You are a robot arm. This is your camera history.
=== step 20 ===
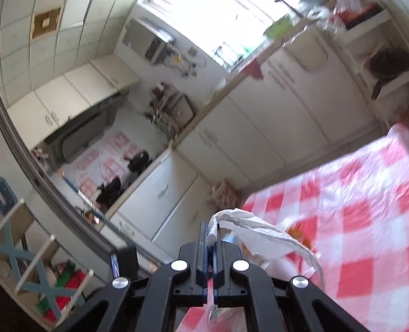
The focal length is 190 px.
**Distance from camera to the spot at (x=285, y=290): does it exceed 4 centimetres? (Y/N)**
Y

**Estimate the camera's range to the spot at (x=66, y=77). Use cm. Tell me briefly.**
Estimated at 147.2 centimetres.

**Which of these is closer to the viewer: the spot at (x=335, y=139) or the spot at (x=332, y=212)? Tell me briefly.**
The spot at (x=332, y=212).

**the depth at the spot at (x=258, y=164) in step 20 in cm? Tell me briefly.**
145.4 centimetres.

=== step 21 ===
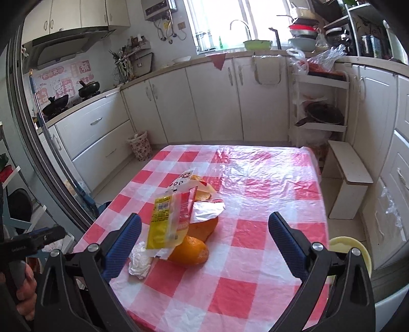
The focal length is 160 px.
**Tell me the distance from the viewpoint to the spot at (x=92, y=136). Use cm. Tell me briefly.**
Its depth is about 107.7 centimetres.

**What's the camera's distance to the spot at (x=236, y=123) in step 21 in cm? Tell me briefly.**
The spot at (x=236, y=123) in step 21 sits about 117.6 centimetres away.

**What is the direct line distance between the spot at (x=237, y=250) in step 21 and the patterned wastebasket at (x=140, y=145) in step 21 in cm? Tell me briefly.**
That's roughly 143.2 centimetres.

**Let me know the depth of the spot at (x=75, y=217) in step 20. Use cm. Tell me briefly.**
Around 58.5 centimetres.

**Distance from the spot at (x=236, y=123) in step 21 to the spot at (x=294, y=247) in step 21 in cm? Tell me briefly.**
Straight line: 120.2 centimetres.

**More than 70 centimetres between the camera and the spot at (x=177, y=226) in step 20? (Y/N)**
Y

